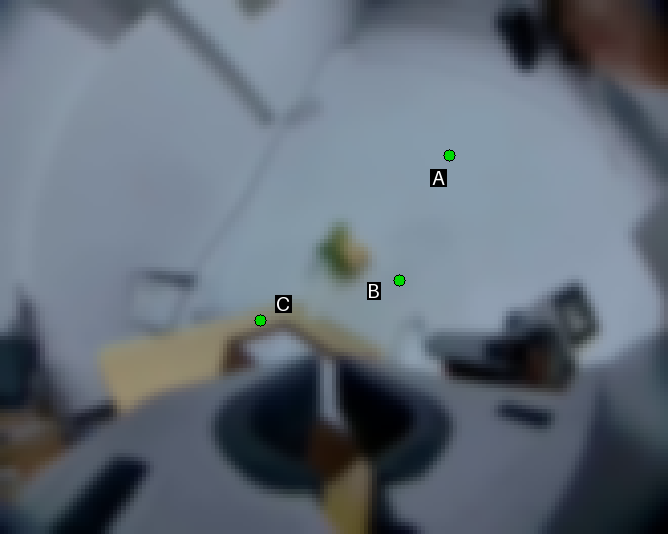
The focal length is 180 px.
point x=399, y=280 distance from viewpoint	60.4 centimetres
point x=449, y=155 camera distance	57.2 centimetres
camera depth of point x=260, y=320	44.9 centimetres
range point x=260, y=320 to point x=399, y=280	45.0 centimetres
